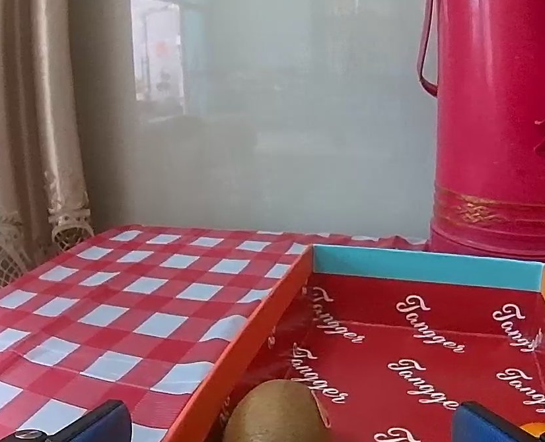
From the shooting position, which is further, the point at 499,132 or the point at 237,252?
the point at 237,252

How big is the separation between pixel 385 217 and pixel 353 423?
360 millimetres

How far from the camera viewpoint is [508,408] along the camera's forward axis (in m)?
0.24

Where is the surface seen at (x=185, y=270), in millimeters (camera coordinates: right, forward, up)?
(-83, 465, -47)

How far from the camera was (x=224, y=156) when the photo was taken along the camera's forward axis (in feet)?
2.03

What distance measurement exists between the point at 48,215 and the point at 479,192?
54.7 cm

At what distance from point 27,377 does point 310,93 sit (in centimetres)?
42.6

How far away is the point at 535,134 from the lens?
1.158 feet

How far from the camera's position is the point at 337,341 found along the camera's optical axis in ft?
1.05

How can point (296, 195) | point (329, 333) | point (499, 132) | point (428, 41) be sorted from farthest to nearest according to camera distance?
point (296, 195) → point (428, 41) → point (499, 132) → point (329, 333)

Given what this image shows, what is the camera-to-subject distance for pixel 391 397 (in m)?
0.26

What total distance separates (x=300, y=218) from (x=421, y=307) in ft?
0.96

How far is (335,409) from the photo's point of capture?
249mm

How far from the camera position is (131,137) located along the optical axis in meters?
0.66

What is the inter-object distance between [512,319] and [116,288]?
330 mm

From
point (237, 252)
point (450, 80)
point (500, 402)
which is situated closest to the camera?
point (500, 402)

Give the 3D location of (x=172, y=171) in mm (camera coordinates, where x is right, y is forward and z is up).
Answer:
(-133, 649, 68)

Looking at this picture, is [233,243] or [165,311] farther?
[233,243]

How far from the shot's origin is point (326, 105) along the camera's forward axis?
56.2cm

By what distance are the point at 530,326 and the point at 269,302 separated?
0.18 metres

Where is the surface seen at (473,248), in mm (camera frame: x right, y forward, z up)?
(173, 402, -21)

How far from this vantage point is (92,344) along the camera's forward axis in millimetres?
331
